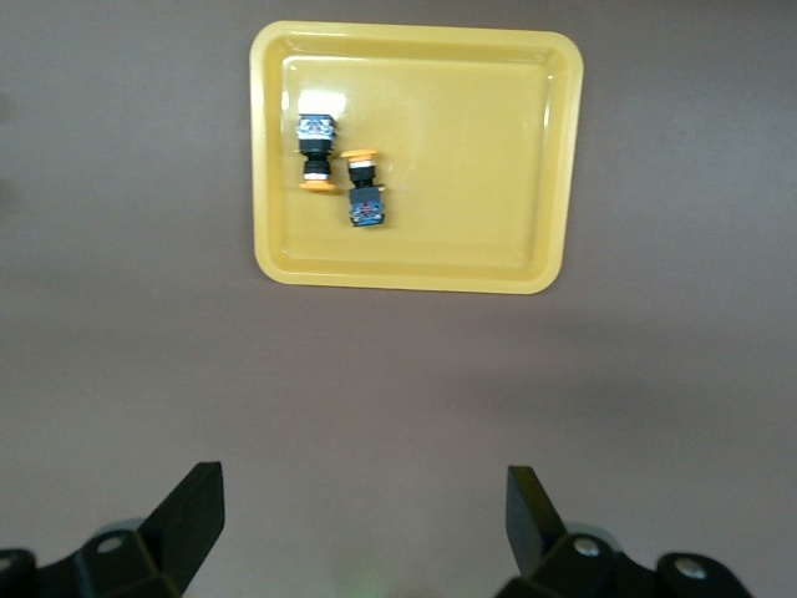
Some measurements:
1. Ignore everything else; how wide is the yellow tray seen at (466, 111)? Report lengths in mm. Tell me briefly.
About 340 millimetres, judging by the image.
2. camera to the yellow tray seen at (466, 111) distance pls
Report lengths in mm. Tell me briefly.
It's roughly 517 millimetres from the lens.
